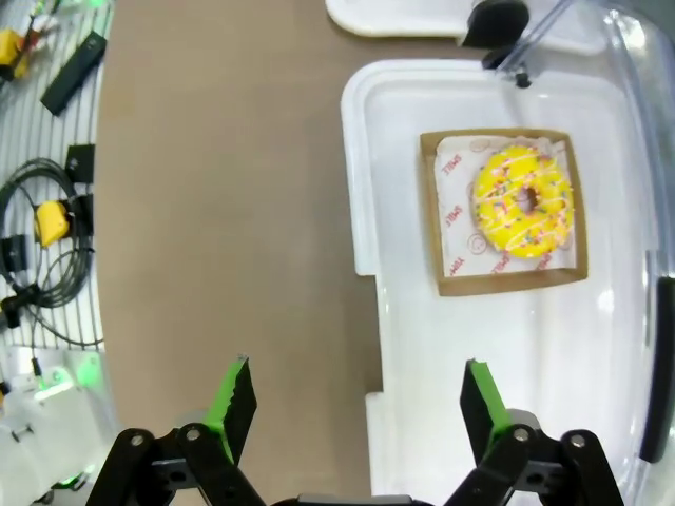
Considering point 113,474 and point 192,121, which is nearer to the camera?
point 113,474

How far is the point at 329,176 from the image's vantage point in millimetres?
323

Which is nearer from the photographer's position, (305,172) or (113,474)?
(113,474)

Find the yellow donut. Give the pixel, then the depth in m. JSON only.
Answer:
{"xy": [525, 201], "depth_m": 0.283}

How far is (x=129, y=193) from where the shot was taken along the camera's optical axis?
327 millimetres

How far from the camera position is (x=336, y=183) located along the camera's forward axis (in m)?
0.32

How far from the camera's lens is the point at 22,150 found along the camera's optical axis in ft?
1.57

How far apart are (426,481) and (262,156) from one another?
0.34m

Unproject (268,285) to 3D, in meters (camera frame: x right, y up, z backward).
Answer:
(-0.061, -0.020, -0.327)

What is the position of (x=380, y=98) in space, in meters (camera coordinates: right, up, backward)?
(0.036, 0.141, -0.306)

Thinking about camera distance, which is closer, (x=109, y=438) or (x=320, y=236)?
(x=320, y=236)

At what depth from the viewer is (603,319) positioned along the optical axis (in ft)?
1.03

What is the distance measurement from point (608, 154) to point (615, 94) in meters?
0.07

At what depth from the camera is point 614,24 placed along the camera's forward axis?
27.9 centimetres

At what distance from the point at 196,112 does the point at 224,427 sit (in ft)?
1.02

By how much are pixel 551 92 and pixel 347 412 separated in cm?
36.3

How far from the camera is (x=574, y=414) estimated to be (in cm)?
31.6

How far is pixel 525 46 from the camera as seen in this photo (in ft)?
0.78
